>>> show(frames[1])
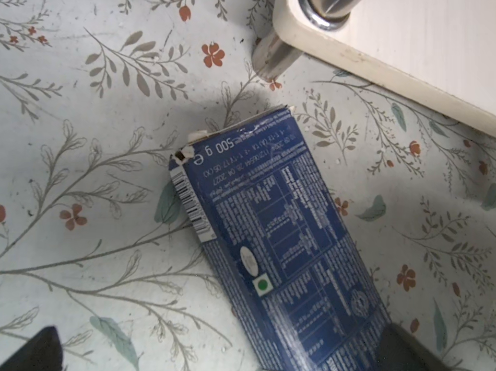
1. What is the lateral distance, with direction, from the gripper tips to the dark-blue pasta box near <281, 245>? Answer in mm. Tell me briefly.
Approximately 33 mm right.
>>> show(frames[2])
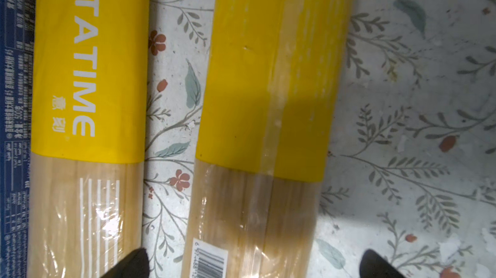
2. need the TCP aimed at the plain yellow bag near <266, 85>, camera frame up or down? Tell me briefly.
In the picture, up.
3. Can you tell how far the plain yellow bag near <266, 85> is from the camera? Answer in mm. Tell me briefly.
It's roughly 120 mm from the lens.
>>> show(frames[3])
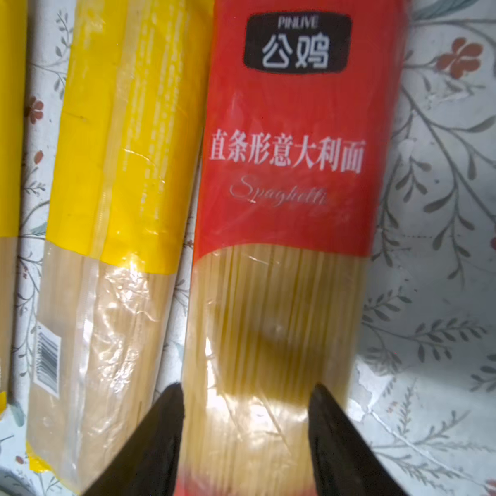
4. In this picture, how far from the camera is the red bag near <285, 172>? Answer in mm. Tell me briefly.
I'd estimate 112 mm.
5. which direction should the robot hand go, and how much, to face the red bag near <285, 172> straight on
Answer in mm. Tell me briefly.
That's 17 mm right and 61 mm up.
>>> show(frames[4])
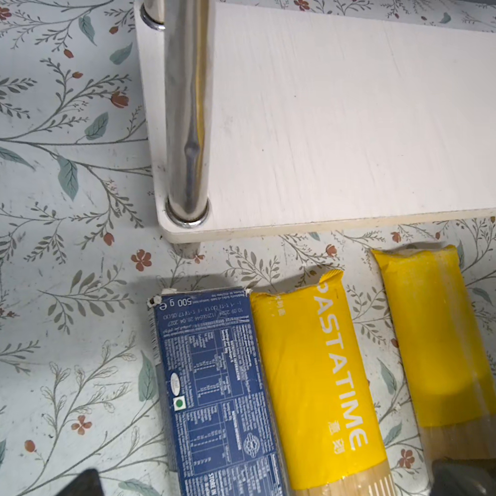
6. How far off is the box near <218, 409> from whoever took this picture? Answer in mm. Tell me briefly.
That's 232 mm.
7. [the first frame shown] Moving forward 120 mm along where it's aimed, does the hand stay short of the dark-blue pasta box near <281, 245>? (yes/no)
no
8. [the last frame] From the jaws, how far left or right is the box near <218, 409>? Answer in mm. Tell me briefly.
Roughly 31 mm left.
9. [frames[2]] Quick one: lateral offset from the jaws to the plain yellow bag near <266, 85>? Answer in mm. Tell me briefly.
Best guess: 9 mm right.
